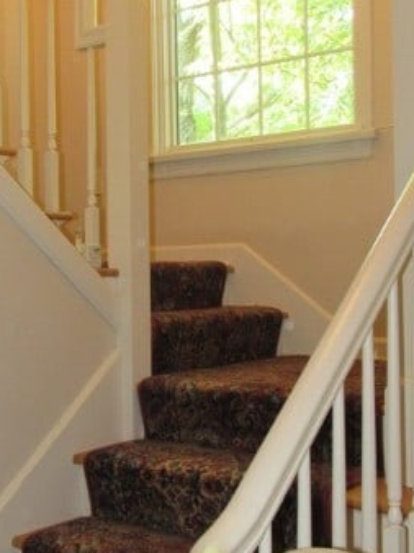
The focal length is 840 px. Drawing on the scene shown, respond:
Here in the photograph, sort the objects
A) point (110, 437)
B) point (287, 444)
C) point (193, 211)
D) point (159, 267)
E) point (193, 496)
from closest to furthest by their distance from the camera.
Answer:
point (287, 444)
point (193, 496)
point (110, 437)
point (159, 267)
point (193, 211)

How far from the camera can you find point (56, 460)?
8.13 feet

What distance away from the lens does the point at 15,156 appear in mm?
2589

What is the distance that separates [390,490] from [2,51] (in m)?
2.95

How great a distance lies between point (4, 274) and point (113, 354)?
503 mm

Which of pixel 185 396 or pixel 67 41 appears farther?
pixel 67 41

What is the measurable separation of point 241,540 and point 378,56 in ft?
8.42

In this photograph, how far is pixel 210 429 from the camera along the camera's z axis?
2.56m

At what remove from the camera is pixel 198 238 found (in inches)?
153

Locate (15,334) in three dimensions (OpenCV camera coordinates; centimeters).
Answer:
(-56, 17, 240)

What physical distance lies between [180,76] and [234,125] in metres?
0.42

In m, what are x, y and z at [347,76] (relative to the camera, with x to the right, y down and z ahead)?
(0.57, -0.82, 3.49)

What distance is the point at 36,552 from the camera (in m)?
2.31

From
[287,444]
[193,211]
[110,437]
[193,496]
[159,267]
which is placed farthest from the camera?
[193,211]

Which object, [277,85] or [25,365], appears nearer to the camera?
[25,365]

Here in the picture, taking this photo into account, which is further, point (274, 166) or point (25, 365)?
point (274, 166)

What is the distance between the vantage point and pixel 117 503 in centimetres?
245

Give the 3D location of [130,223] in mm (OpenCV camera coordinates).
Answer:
(-251, -171, 2695)

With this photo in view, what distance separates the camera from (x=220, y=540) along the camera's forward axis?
119 cm

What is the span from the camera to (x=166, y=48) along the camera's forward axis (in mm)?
4058

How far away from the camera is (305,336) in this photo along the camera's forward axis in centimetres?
348

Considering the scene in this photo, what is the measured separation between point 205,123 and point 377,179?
38.0 inches

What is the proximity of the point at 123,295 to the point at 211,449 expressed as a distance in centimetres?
57
